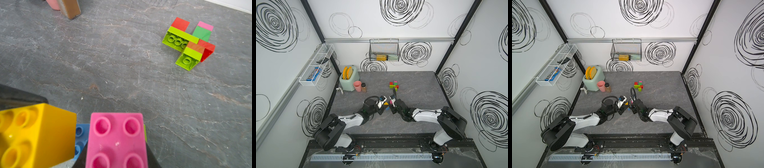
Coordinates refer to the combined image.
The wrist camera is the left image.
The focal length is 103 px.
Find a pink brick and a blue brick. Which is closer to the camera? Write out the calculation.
Pink brick: pixel (116, 141), depth ~ 5.4 cm
Blue brick: pixel (81, 136), depth ~ 10.4 cm
Comparison: 5.4 < 10.4
Answer: pink brick
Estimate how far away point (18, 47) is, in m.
0.24
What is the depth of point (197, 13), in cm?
30.8
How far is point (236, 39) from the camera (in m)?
0.26
